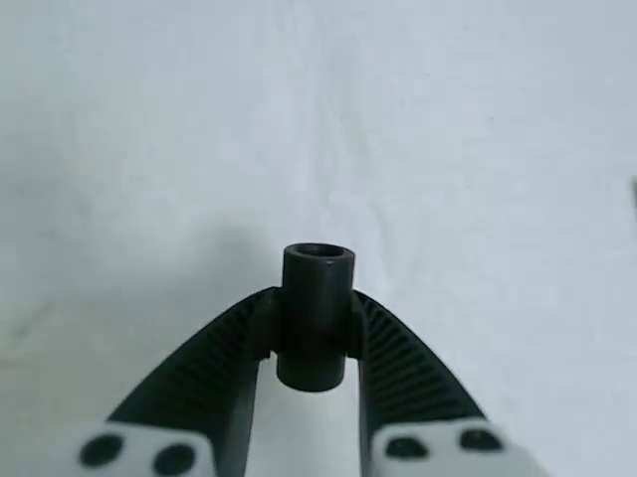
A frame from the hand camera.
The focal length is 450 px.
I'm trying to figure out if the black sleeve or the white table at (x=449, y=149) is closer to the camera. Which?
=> the black sleeve
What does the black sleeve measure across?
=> ~2.0 centimetres
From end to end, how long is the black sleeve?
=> ~4.4 centimetres
